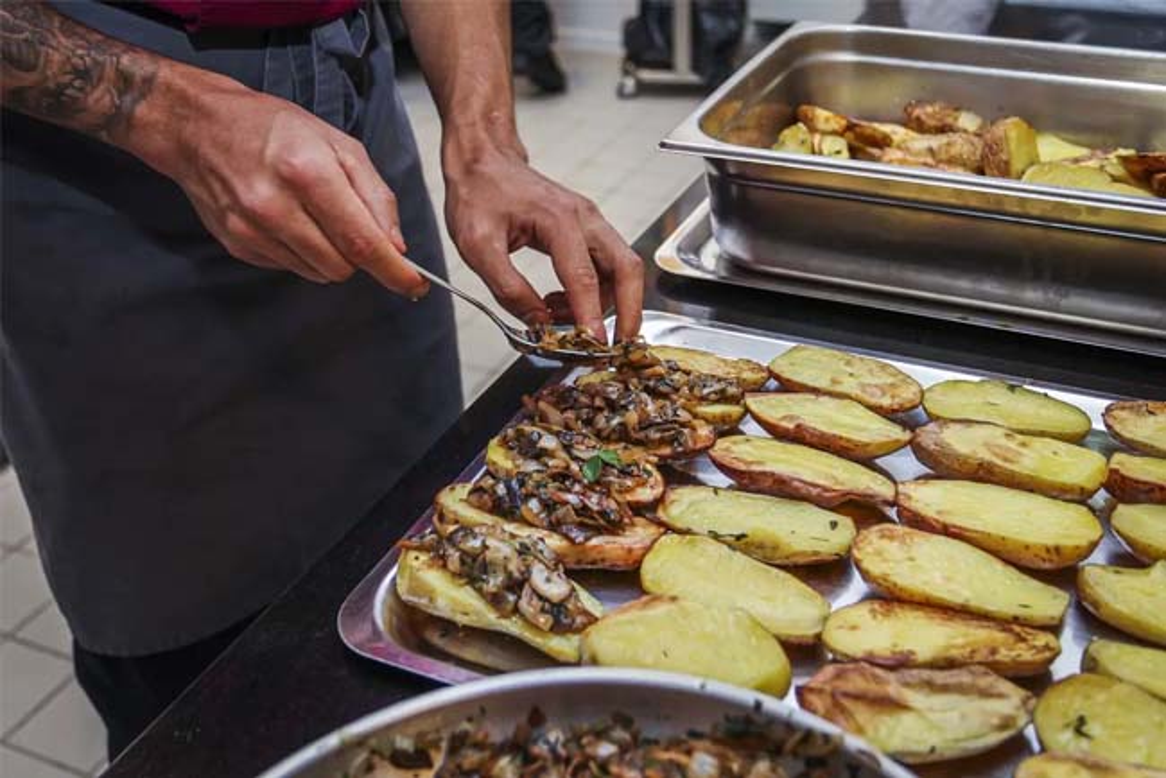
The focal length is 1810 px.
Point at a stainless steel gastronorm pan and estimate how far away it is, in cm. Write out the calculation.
Position in the image: (937, 205)
Edges: (668, 137), (1163, 208)
Apparent size = √((1163 − 668)² + (208 − 137)²) = 500 px
True size ≈ 37.3 cm
Depth = focal length × true size / apparent size = 1810 × 37.3 / 500 = 135.0 cm
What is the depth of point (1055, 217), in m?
1.261
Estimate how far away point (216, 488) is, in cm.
146.8
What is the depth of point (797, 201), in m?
1.355
